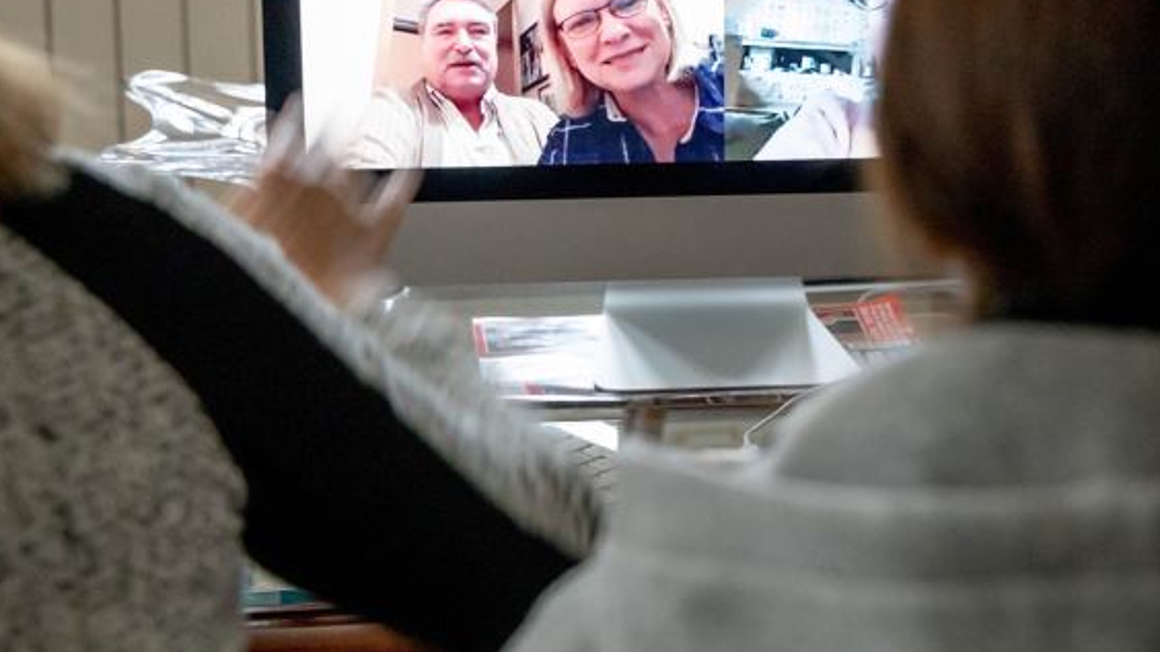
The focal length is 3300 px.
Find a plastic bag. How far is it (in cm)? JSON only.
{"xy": [194, 126], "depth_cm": 278.0}
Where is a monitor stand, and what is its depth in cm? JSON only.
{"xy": [716, 338], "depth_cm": 232.2}
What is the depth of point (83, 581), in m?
1.602
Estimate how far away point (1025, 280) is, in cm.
145.1
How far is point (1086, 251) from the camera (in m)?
1.422
